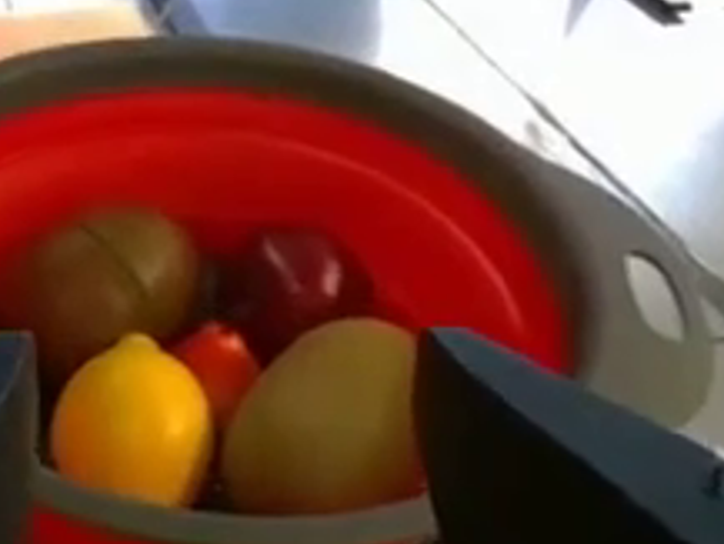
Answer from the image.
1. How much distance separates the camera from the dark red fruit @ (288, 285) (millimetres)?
324
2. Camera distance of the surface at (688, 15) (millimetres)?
3138
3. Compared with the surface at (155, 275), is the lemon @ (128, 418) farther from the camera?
no
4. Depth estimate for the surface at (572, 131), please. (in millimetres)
2536
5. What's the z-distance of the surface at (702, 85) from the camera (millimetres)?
2823
